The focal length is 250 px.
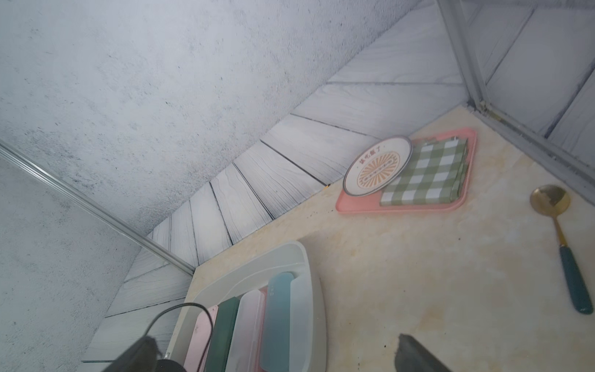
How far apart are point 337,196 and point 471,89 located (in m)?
0.398

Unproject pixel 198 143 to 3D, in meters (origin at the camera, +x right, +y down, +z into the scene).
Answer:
(-0.321, -0.126, 0.771)

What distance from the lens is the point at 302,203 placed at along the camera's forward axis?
0.802 m

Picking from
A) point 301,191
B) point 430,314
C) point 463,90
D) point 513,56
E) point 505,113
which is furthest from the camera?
point 301,191

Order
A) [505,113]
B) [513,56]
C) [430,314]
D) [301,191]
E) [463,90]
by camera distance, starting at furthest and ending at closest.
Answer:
[301,191] > [463,90] > [505,113] > [513,56] > [430,314]

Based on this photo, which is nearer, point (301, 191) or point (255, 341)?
point (255, 341)

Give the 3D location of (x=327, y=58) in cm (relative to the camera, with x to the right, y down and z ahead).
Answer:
(7.5, -30.9, 67.0)

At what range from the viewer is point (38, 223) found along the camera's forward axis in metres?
0.709

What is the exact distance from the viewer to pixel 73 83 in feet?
2.083

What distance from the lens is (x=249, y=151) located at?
0.765 meters

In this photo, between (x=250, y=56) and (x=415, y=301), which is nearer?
(x=415, y=301)

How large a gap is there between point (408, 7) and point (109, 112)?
0.844 metres

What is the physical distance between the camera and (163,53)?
0.619m

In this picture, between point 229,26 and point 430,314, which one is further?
point 229,26

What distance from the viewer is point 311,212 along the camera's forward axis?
2.418 feet

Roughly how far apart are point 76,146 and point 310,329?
0.882 m

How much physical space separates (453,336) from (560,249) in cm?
17.5

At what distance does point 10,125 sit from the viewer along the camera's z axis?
68.3 cm

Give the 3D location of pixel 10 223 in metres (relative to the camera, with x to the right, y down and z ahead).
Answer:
(-0.858, 0.104, 0.654)

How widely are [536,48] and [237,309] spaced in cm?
77.5

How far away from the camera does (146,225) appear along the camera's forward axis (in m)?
0.926

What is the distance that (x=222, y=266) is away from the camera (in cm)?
88.4

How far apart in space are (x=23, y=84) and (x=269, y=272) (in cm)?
82.8
